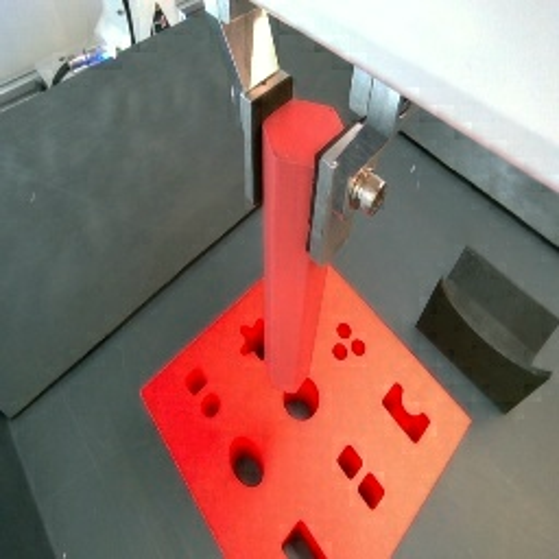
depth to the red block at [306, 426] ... 12.7 inches
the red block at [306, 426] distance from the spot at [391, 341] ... 4.6 inches
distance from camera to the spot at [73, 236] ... 14.9 inches
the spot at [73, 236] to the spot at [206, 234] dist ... 6.3 inches
